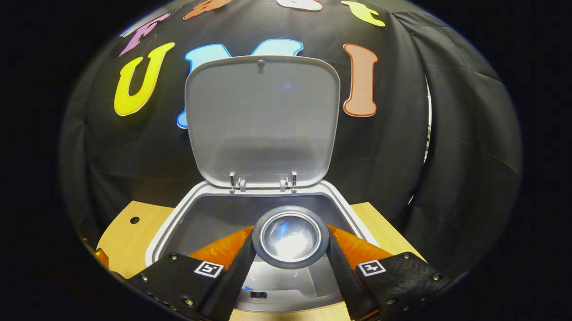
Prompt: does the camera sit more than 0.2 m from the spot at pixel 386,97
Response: yes

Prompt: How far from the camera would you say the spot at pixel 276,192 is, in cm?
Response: Its depth is about 22.0 cm.

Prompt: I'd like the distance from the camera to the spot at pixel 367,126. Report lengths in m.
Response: Roughly 0.468 m.

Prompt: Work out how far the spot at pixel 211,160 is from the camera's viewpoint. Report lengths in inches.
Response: It's about 7.8 in away.

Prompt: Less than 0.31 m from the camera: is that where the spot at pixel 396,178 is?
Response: no

